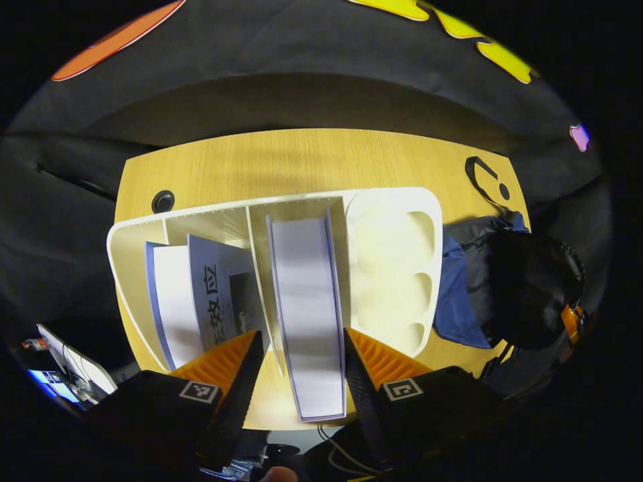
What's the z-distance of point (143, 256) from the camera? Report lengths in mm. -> about 199 millimetres
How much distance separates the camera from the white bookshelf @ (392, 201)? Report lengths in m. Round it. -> about 0.19 metres
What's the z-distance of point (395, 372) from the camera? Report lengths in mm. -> about 81 millimetres
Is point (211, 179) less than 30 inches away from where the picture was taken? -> yes
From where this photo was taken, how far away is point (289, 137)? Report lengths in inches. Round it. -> about 14 inches
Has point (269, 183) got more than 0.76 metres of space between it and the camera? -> no
